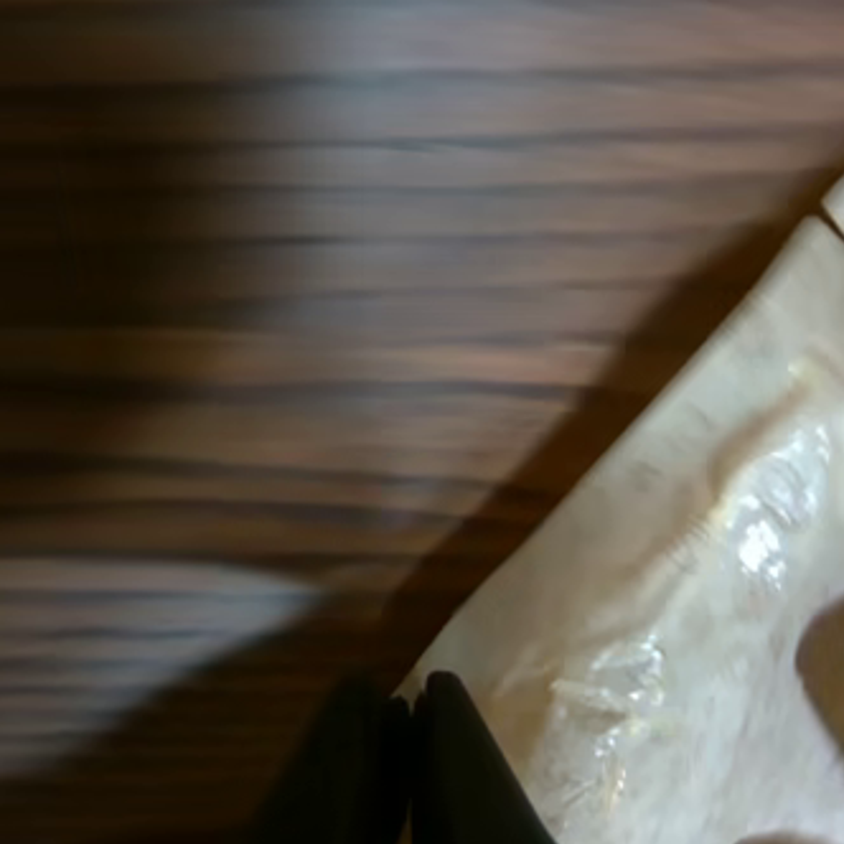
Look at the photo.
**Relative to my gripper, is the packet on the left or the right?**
right

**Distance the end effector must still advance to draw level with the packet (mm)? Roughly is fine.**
25

